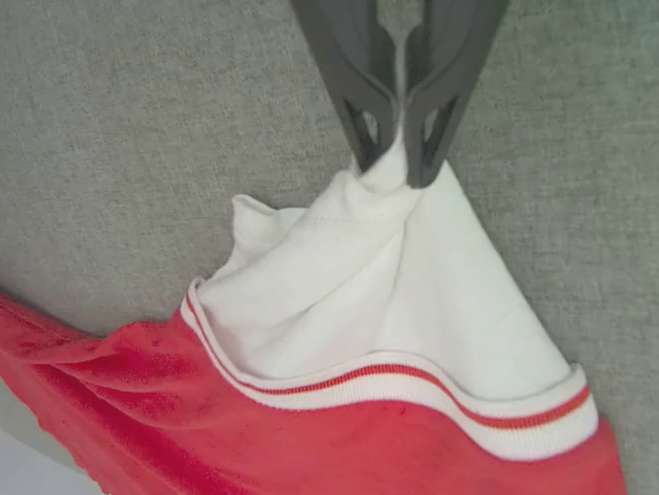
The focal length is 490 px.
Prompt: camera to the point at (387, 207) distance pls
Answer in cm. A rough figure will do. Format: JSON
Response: {"value_cm": 11}

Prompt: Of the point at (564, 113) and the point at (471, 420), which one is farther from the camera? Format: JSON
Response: {"value": "point at (471, 420)"}

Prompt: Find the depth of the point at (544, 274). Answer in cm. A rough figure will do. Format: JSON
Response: {"value_cm": 12}

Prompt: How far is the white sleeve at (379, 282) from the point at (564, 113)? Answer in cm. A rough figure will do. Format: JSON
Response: {"value_cm": 6}

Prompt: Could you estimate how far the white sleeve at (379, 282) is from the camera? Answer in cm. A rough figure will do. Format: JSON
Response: {"value_cm": 14}

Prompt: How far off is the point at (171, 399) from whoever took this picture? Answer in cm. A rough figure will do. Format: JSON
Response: {"value_cm": 24}

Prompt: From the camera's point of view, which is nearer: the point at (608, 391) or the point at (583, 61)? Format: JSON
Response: {"value": "point at (583, 61)"}

